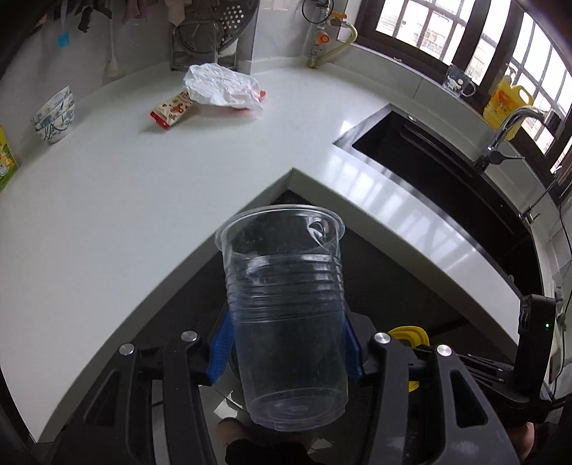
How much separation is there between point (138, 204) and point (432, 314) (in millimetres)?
435

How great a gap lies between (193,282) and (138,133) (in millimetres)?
253

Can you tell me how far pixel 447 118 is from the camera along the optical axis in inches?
18.75

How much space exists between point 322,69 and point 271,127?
553mm

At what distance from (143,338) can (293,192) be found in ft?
0.824

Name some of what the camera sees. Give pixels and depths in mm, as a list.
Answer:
- bench (143, 186): 202 mm

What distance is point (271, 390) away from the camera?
0.257 ft

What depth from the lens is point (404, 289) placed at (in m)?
0.286

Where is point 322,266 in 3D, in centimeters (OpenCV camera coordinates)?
(1.6, 1.2, 9.5)

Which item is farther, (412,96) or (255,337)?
(412,96)

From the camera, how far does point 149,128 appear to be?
0.265m

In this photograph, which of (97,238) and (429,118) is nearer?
(97,238)

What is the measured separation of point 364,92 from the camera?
0.531 m

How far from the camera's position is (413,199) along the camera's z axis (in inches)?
10.47

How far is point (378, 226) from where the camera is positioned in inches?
9.18

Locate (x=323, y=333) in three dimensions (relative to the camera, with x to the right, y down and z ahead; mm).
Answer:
(16, 40, 86)

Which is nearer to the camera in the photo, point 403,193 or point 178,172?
point 178,172

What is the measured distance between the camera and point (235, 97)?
0.938ft
